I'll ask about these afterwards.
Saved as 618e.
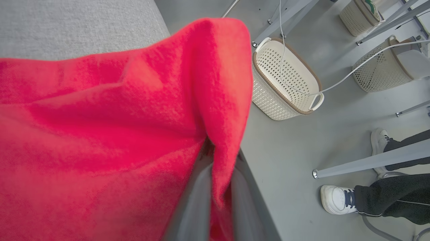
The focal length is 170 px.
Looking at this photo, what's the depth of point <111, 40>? 17.1 centimetres.
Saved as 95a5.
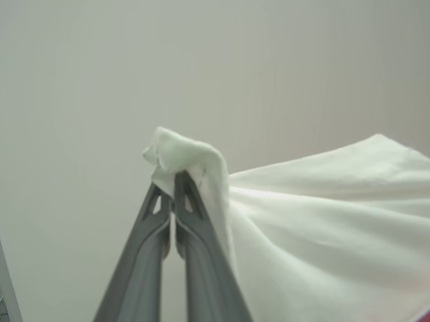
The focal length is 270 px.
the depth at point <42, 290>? 44.7 centimetres.
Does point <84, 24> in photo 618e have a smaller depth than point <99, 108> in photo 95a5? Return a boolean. True
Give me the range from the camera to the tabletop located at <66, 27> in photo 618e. 15.2 centimetres.
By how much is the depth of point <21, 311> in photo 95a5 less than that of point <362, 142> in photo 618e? 60.7 centimetres.
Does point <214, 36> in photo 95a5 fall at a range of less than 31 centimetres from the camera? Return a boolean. False
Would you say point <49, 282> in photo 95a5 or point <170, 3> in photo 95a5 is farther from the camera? Point <49, 282> in photo 95a5.
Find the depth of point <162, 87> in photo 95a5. 41.5 centimetres.
